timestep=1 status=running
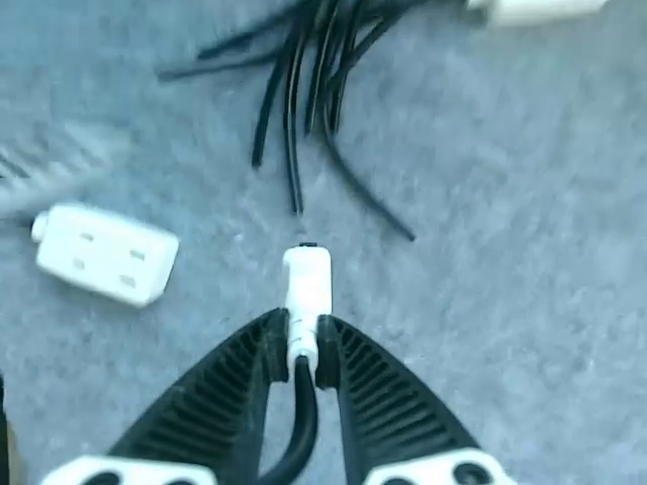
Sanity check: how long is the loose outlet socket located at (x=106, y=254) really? 57 mm
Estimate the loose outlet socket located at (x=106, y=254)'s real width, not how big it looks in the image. 33 mm
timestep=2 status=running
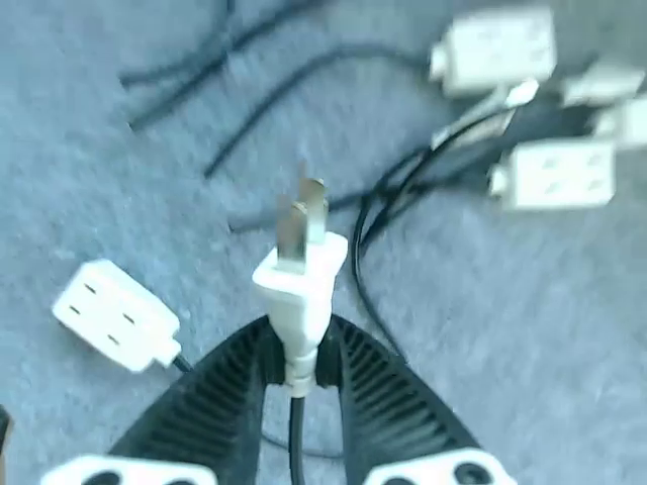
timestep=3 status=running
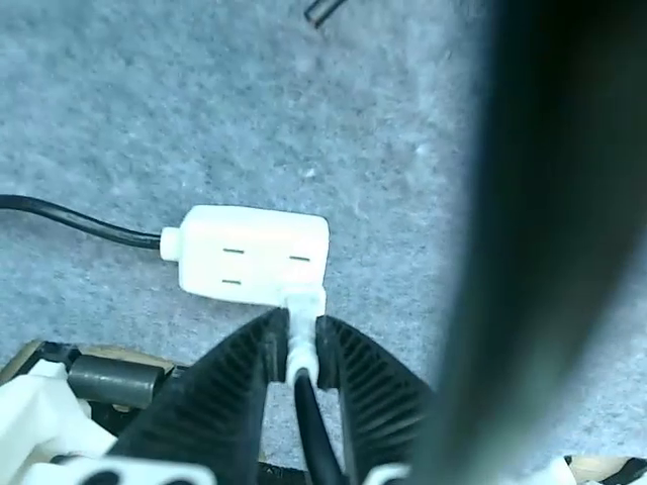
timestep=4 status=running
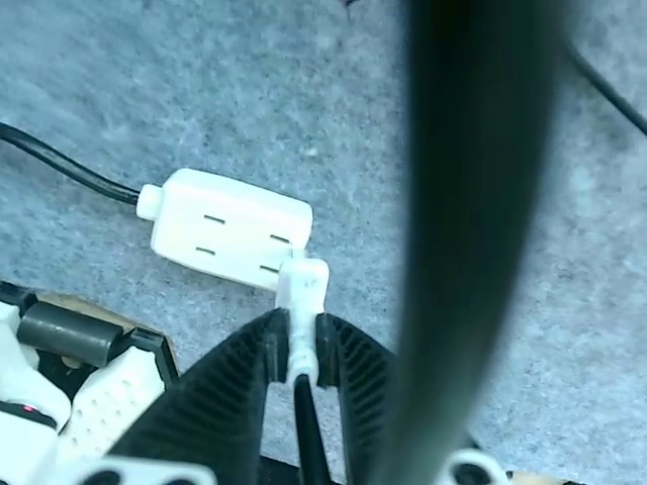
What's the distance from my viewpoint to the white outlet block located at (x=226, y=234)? 149 mm
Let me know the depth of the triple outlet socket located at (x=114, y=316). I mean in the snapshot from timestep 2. 207 mm
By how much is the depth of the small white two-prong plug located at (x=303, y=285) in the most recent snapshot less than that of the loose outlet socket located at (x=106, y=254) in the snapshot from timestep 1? 46 mm
